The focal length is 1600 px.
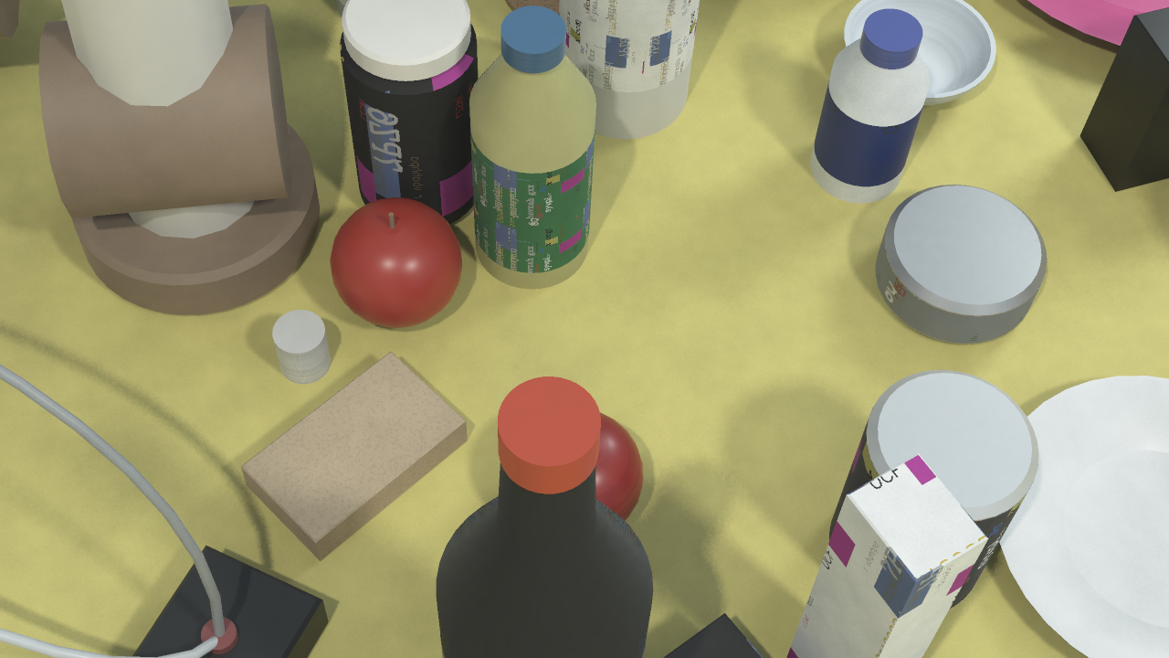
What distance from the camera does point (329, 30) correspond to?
3.117 feet

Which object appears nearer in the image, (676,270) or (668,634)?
(668,634)

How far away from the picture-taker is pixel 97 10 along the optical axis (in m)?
0.711

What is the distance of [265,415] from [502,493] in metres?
0.345

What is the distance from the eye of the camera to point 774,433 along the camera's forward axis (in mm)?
809

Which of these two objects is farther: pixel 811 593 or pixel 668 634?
pixel 668 634

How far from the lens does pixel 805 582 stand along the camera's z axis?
0.765 meters

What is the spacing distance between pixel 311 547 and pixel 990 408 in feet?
1.048

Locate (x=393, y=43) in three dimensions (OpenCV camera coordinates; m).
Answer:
(-0.091, -0.136, 0.764)

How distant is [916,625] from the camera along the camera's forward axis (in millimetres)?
626

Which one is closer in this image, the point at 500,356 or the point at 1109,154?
the point at 500,356

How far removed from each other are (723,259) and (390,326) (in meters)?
0.186

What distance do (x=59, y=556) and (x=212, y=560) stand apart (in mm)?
85

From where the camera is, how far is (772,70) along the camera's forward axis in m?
0.944

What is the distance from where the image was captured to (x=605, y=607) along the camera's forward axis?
52.8 cm

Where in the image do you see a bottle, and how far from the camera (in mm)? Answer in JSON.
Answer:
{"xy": [871, 110], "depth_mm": 828}

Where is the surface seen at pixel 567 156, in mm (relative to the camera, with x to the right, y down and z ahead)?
(-8, -83, 768)

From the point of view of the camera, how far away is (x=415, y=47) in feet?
2.503
